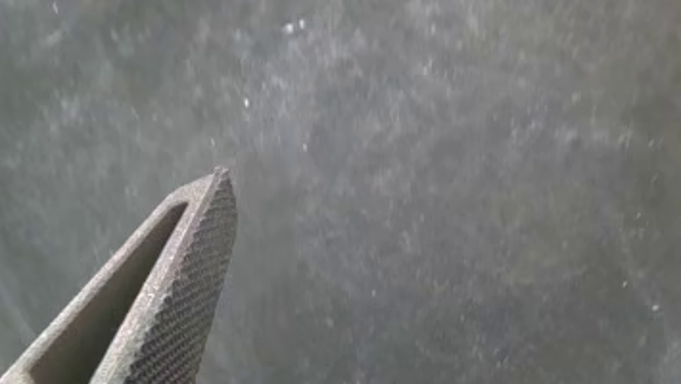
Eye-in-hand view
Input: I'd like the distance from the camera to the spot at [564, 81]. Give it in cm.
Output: Around 24.1 centimeters.
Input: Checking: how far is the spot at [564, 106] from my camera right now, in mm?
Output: Around 238 millimeters.
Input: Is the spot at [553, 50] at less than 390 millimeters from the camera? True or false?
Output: True.
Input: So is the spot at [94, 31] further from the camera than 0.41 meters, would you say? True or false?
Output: False.
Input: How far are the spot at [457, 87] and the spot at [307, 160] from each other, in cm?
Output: Around 6.9 centimeters.
